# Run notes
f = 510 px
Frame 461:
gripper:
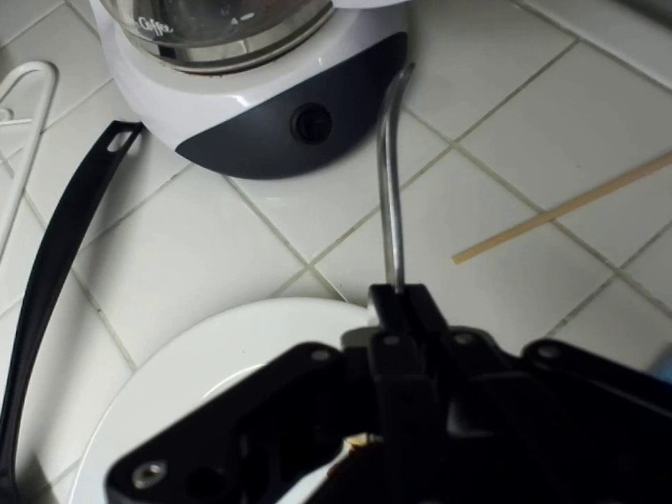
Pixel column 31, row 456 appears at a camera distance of 11in.
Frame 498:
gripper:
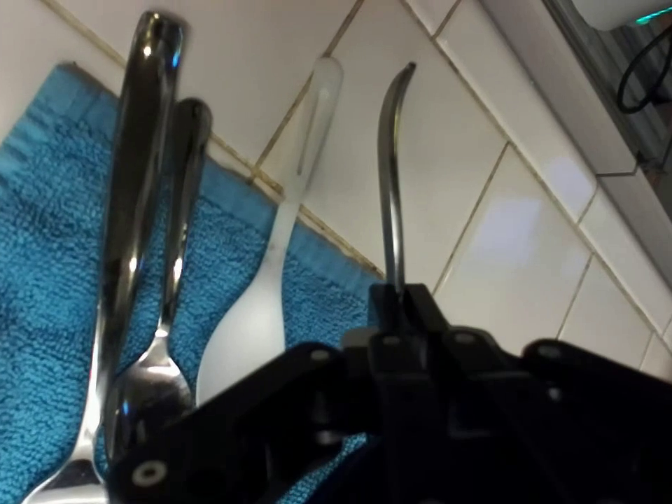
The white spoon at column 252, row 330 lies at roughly 7in from the camera.
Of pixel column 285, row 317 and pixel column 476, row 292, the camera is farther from pixel column 476, row 292.
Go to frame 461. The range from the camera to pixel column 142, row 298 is 12in.
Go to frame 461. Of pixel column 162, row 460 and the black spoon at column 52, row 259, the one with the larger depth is the black spoon at column 52, row 259.
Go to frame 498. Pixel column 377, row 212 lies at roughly 9in from the camera.
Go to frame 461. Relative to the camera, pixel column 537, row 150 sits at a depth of 12in.
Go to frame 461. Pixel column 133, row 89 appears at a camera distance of 12in.
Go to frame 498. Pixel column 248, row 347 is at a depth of 7in.
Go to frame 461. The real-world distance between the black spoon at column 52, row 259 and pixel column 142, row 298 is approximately 2in.
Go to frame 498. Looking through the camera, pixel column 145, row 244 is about 6in away.
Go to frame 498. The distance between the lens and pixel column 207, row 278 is 7in.
